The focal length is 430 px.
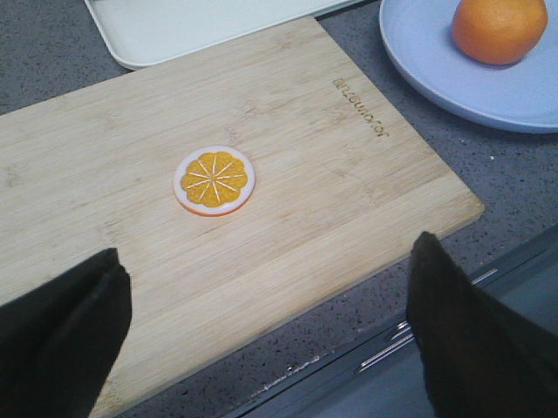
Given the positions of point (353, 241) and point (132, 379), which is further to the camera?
point (353, 241)

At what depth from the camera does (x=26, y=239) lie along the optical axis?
27.9cm

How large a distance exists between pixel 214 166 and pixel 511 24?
0.854 feet

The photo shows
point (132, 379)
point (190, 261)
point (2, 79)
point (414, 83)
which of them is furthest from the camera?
point (2, 79)

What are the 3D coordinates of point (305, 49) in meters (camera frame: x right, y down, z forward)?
(0.024, -0.128, 0.391)

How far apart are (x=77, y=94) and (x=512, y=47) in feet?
1.17

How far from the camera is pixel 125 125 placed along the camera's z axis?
333mm

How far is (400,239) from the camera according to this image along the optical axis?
289 mm

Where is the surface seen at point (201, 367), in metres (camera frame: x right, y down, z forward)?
(-0.044, 0.101, 0.245)

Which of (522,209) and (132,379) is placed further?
(522,209)

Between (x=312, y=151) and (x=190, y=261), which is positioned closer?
(x=190, y=261)

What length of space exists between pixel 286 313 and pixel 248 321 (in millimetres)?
23

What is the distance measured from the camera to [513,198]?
314 millimetres

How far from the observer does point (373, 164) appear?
32.1 centimetres

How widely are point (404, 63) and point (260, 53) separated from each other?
128 millimetres

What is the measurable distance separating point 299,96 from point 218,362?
0.709 ft

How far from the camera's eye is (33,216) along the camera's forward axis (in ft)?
0.94

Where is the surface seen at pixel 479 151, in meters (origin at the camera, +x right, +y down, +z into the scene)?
(0.156, -0.030, 0.338)

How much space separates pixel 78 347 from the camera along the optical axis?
81 mm

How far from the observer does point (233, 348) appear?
0.25 meters

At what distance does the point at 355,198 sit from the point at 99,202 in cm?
17.8

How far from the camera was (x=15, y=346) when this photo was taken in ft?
0.21

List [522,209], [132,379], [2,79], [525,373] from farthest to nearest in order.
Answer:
[2,79], [522,209], [132,379], [525,373]
